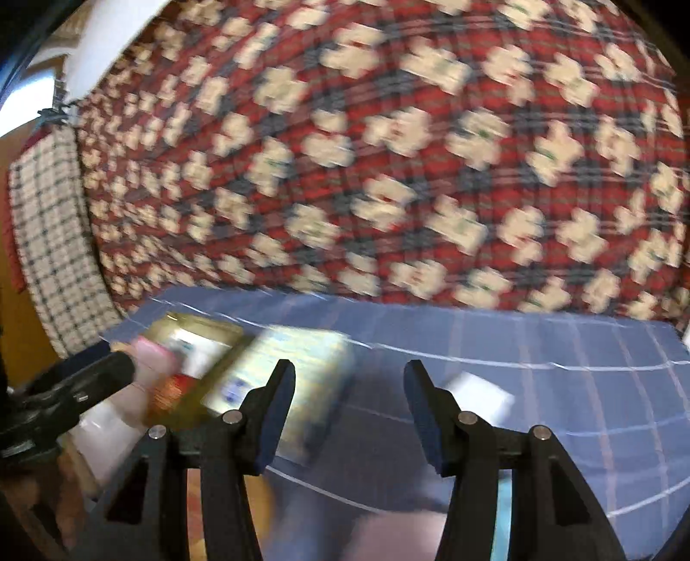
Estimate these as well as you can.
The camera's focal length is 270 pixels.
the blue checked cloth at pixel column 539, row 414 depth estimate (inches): 7
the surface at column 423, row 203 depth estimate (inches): 12
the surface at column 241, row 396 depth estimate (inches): 8
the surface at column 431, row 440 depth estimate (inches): 3
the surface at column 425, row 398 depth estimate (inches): 4
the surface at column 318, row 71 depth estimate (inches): 9
